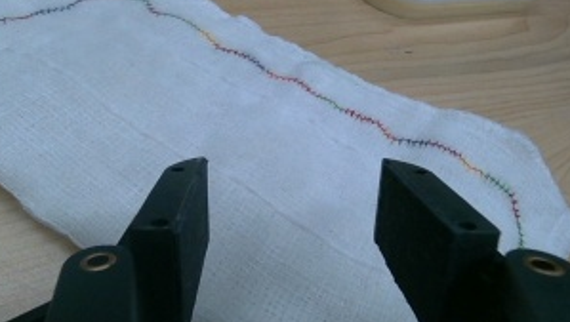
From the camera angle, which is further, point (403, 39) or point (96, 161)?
point (403, 39)

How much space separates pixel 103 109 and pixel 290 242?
8.8cm

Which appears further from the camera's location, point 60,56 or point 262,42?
point 262,42

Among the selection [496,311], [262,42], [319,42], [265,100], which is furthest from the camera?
[319,42]

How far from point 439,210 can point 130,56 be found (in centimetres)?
15.0

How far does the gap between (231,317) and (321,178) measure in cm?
6.4

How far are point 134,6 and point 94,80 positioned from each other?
0.056 m

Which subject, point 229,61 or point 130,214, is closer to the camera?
point 130,214

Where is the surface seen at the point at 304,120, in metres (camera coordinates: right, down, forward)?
(0.008, -0.017, 0.180)

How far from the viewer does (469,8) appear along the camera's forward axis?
30.0cm

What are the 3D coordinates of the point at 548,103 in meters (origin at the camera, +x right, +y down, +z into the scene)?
(0.156, -0.034, 0.257)

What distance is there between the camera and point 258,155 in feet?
0.531

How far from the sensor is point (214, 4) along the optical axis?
0.712 ft

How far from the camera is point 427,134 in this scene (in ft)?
0.637

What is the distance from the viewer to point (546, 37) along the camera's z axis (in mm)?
318

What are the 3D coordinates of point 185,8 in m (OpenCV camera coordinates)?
(-0.051, -0.078, 0.209)

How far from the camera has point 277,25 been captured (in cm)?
23.4

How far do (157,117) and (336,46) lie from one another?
0.118m

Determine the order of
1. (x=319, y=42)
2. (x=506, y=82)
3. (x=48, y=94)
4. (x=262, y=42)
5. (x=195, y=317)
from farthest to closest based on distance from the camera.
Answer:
(x=506, y=82) > (x=319, y=42) > (x=262, y=42) > (x=48, y=94) > (x=195, y=317)

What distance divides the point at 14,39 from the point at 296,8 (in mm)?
152

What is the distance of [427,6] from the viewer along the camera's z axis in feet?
0.903

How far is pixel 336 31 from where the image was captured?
246 mm

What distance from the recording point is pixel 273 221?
5.75 inches
